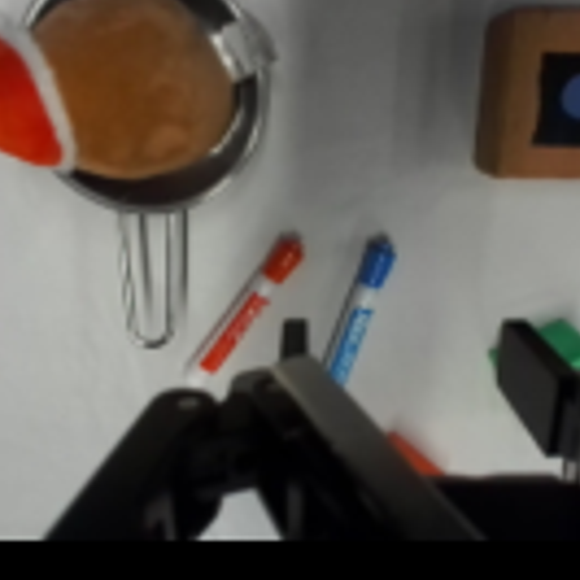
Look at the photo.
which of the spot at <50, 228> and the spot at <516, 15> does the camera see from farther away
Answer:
the spot at <50, 228>
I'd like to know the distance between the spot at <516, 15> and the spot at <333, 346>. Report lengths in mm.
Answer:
223 millimeters
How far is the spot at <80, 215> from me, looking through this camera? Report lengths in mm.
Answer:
347 millimeters
